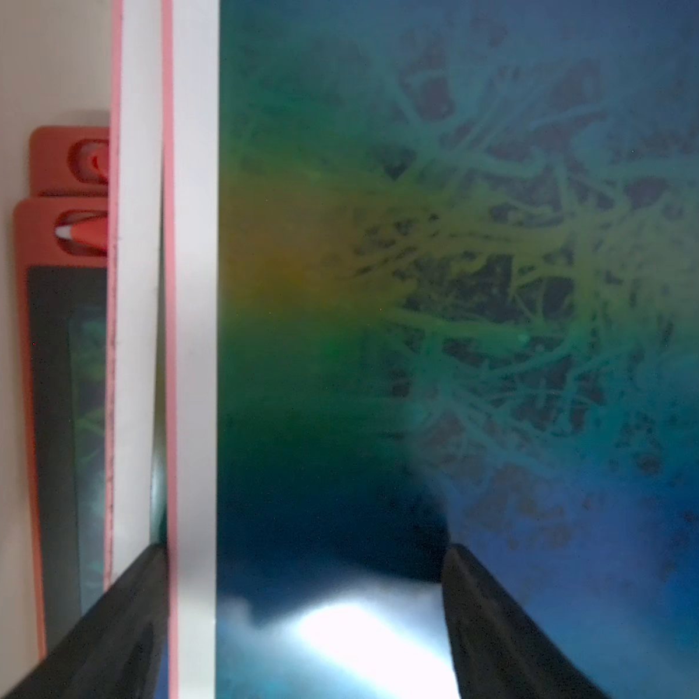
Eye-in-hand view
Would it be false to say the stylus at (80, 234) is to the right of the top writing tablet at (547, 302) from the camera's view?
yes
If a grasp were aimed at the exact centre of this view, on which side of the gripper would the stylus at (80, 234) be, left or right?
left
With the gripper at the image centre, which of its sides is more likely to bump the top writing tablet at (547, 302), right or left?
right
